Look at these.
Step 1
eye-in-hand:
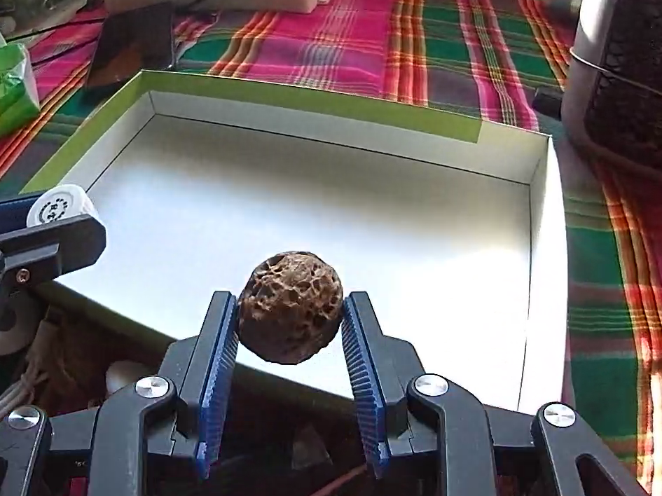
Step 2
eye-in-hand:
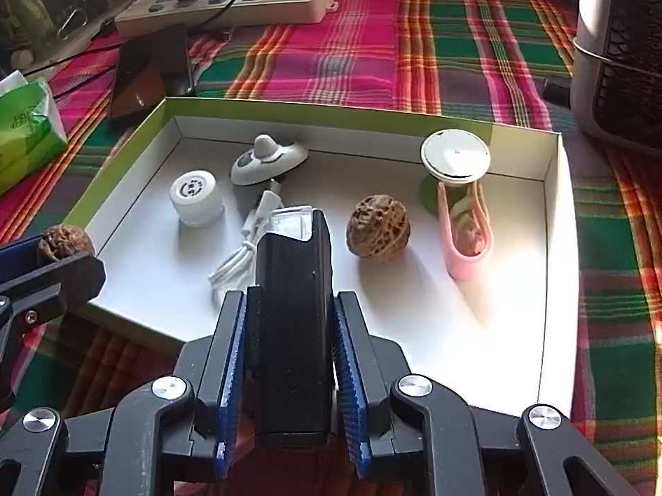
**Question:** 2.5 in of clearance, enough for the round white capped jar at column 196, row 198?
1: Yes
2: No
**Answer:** 1

